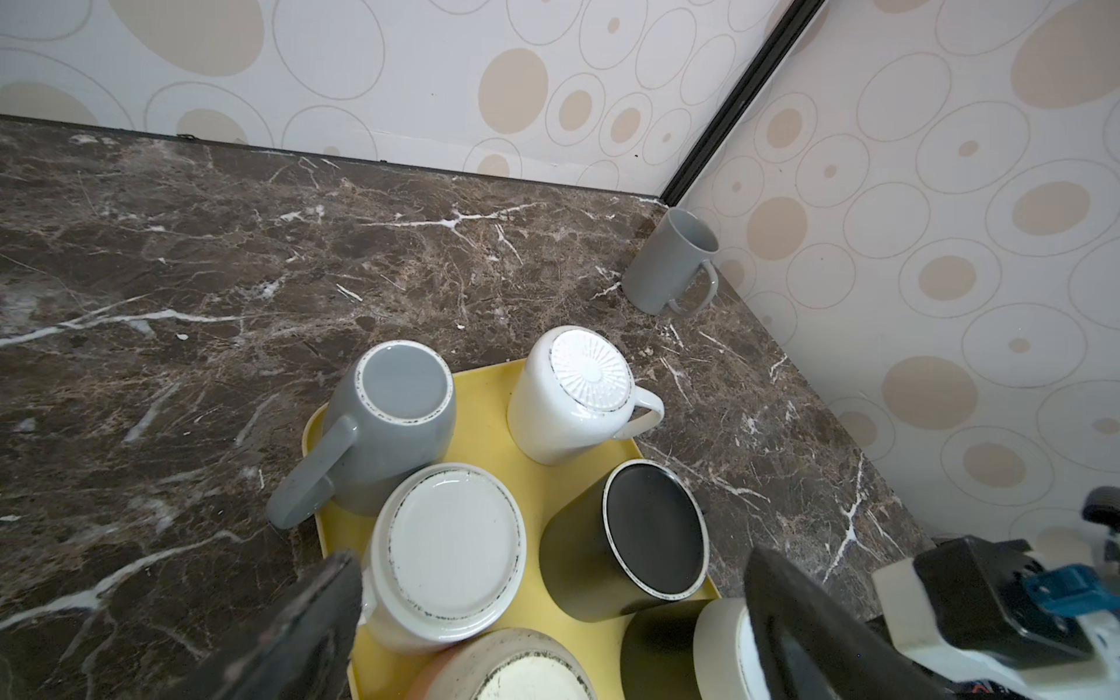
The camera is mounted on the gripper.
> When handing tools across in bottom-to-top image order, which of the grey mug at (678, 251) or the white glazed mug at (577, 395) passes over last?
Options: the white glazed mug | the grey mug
the grey mug
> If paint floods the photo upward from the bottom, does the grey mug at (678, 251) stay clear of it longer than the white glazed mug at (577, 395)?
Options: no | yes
yes
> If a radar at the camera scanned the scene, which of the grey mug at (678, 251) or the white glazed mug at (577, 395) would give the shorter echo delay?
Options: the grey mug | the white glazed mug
the white glazed mug
